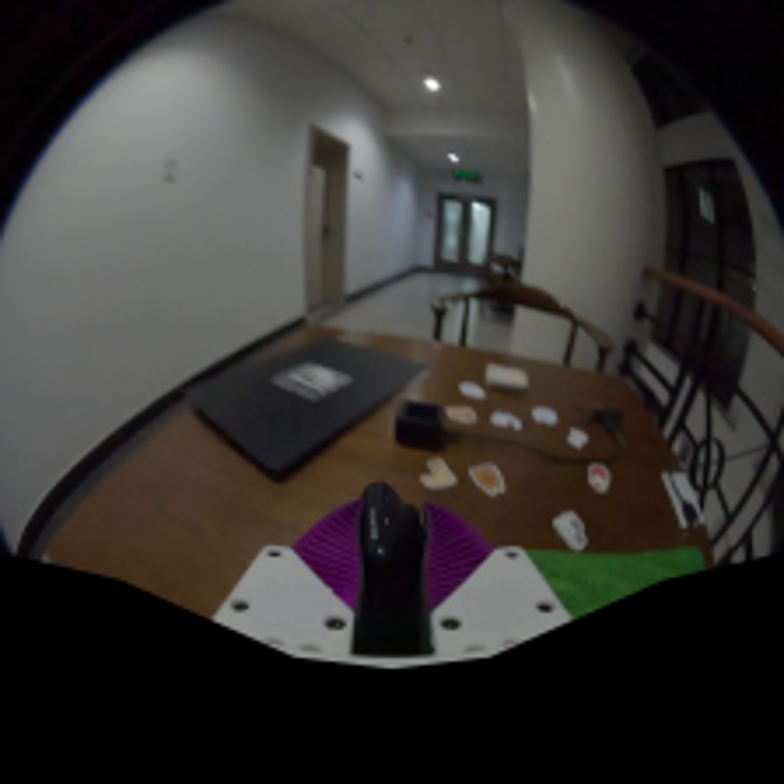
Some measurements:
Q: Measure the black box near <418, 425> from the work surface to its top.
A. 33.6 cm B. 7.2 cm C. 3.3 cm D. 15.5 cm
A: C
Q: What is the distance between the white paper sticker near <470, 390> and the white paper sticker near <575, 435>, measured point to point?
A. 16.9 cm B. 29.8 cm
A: A
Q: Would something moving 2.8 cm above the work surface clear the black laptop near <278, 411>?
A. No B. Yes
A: B
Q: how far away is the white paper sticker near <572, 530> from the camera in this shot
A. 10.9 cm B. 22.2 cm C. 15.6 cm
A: B
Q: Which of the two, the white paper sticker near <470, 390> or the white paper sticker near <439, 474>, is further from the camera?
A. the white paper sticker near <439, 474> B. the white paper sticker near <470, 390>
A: B
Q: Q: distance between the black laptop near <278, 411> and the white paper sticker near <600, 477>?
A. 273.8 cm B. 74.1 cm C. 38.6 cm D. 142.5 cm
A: C
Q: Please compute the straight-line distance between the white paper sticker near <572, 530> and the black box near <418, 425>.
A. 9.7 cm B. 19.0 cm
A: B
